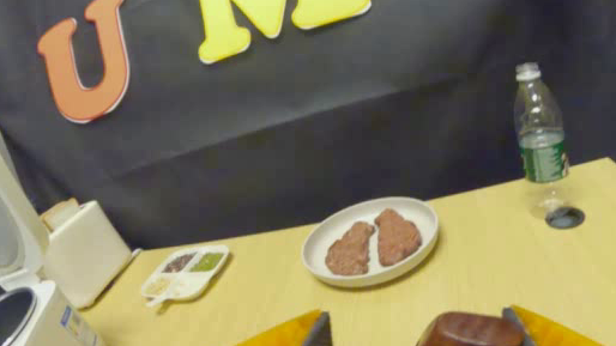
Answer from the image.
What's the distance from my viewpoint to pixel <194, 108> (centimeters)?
76.0
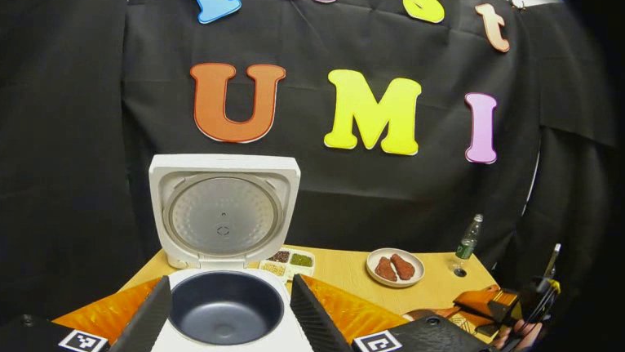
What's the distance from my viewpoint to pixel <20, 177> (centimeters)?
35.6
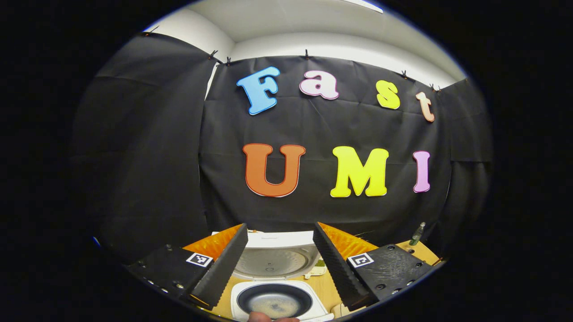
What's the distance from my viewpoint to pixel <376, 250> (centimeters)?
6.4
